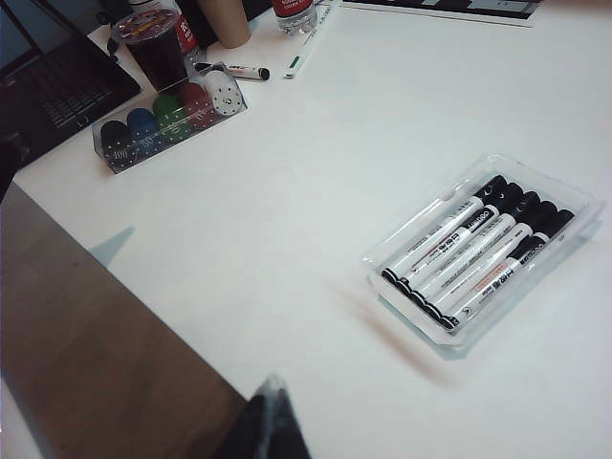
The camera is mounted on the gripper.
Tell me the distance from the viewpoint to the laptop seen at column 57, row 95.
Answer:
0.757 m
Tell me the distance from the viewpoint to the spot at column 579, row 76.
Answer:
0.469 m
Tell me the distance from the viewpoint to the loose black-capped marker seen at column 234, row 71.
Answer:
0.659 m
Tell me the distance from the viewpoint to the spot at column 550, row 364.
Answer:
0.298 m
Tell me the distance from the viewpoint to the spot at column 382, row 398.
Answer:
0.313 m
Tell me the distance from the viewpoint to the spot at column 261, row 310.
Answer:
0.390 m
